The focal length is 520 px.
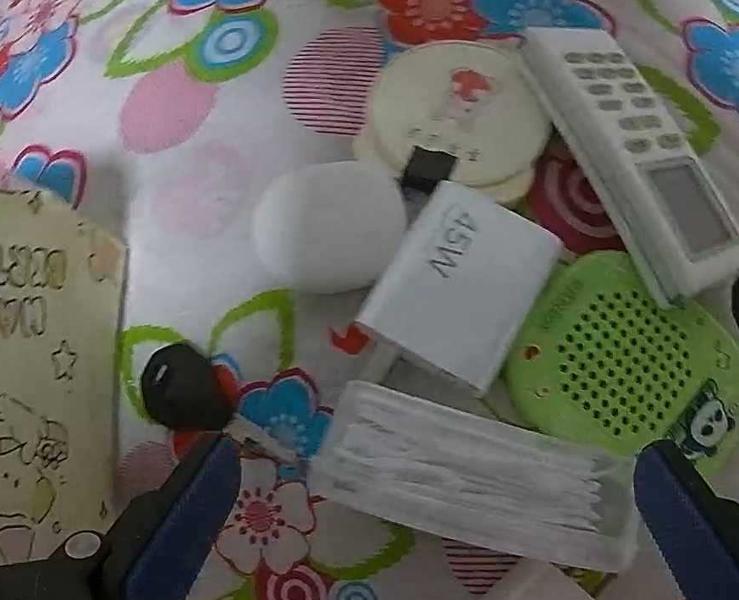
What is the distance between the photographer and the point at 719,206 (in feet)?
0.522

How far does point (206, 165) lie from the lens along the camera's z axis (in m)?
0.211

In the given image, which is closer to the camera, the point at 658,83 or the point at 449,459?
the point at 449,459

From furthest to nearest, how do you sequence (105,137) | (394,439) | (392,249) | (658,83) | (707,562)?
(105,137) > (658,83) > (392,249) > (394,439) > (707,562)

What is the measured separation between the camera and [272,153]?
0.683ft

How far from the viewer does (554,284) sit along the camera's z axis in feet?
0.568

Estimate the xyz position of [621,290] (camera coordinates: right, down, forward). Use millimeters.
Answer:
(89, -3, 169)

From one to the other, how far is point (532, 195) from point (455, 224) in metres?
0.047

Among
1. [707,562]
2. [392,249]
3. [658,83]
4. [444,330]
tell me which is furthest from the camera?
[658,83]

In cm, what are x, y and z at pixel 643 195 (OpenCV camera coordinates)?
(9.2, -3.6, 15.5)

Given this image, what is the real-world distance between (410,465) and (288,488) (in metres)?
0.063

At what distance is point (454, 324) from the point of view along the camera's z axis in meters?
0.155

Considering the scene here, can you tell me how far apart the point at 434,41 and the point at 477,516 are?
19.7 centimetres

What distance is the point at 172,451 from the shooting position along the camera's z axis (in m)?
0.181

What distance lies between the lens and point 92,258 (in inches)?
6.80

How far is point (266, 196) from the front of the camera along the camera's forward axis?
7.24 inches

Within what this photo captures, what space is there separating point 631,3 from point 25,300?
294mm

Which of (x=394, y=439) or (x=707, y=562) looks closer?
(x=707, y=562)

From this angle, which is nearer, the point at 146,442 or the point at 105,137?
the point at 146,442

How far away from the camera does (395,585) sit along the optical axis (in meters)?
0.159

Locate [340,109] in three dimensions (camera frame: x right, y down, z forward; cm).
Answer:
(-1.4, -8.0, 21.0)

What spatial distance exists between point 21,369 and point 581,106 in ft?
0.676

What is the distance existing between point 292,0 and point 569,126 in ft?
0.514
